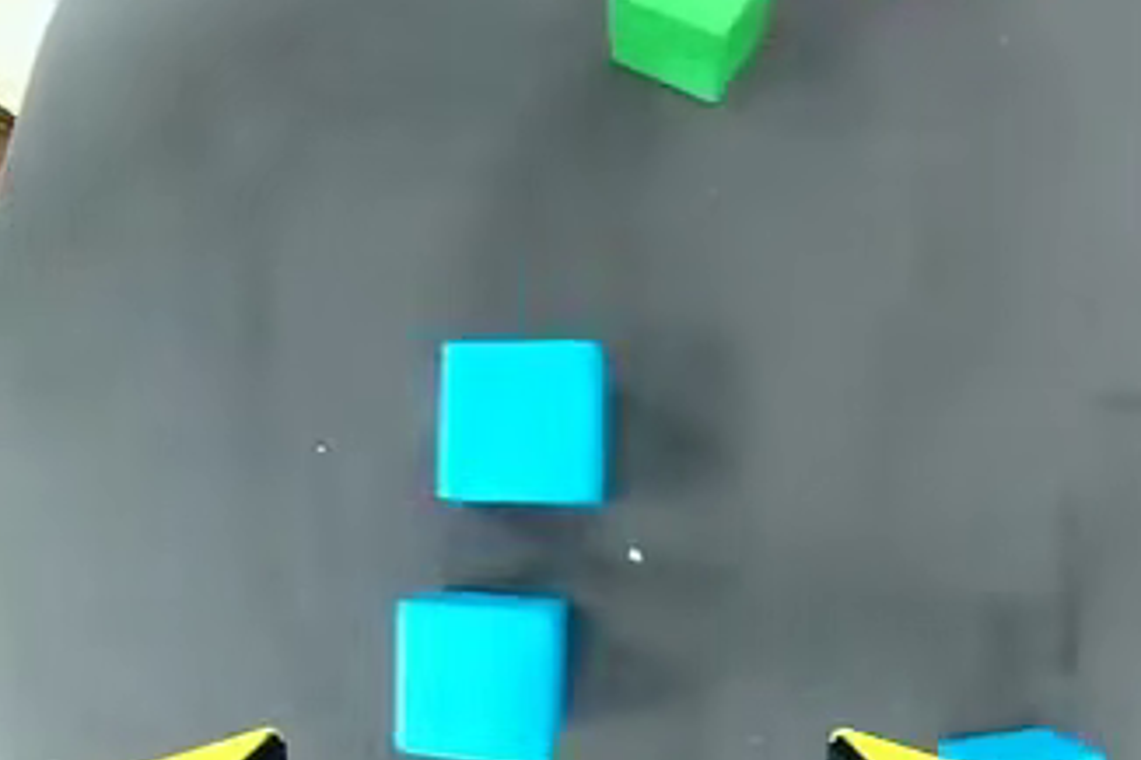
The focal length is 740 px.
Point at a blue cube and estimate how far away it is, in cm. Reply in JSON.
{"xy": [526, 401], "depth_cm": 13.5}
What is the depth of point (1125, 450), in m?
0.152
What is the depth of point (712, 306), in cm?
16.4
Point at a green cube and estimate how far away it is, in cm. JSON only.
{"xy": [687, 1], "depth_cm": 14.0}
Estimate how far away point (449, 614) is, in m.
0.133
